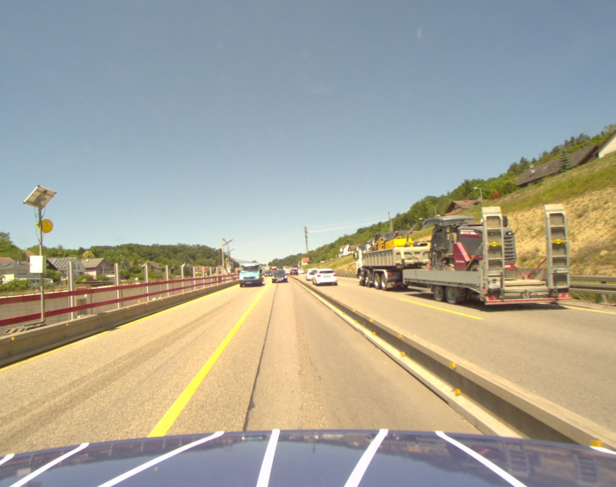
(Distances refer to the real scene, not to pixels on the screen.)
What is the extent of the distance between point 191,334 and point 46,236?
168 inches

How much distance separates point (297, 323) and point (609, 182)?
2580 centimetres

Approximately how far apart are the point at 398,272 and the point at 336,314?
8.58m

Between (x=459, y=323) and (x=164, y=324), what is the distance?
347 inches

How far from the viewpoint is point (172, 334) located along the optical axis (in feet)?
26.9

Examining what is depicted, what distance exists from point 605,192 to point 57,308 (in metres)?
59.6

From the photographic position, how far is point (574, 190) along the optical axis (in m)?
26.0

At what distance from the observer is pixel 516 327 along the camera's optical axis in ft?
27.7

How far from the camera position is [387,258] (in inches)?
743

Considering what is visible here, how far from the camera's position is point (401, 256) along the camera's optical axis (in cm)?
1649

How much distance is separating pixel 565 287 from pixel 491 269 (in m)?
2.17

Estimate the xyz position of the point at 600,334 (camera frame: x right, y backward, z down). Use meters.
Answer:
(6.23, -7.39, 1.99)

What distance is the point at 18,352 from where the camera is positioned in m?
5.39

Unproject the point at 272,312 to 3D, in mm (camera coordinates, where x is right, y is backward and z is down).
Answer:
(-1425, -11962, 2645)

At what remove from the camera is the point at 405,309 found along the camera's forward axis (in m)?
12.0

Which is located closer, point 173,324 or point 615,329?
point 615,329

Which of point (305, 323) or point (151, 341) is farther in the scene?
point (305, 323)

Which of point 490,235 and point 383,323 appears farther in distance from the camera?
point 490,235

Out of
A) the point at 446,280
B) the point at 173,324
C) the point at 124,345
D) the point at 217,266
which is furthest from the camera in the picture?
the point at 217,266

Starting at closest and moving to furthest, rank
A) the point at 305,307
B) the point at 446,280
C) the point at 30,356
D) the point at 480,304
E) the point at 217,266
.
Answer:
the point at 30,356
the point at 480,304
the point at 446,280
the point at 305,307
the point at 217,266

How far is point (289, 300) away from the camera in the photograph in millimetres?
16188

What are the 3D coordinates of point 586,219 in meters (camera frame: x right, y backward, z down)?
(7.31, -9.37, -0.57)

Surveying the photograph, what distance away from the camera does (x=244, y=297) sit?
18946 mm
